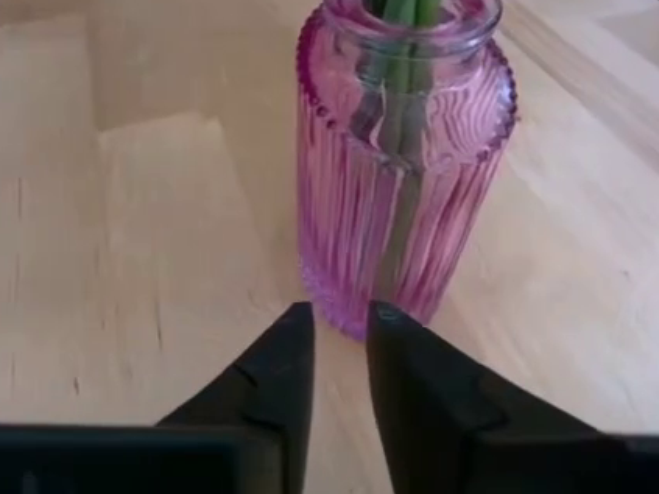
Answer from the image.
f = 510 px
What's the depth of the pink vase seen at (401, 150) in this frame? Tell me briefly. The pink vase seen at (401, 150) has a depth from the camera of 10 centimetres.
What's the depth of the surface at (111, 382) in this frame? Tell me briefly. The surface at (111, 382) has a depth from the camera of 13 centimetres.
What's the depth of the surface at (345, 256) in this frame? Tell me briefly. The surface at (345, 256) has a depth from the camera of 12 centimetres.
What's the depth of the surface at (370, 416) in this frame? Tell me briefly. The surface at (370, 416) has a depth from the camera of 13 centimetres.
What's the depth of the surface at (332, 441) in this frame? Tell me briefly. The surface at (332, 441) has a depth from the camera of 13 centimetres.
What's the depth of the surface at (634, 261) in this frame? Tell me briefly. The surface at (634, 261) has a depth from the camera of 17 centimetres.
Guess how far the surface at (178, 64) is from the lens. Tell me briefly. The distance from the camera to the surface at (178, 64) is 22 centimetres.
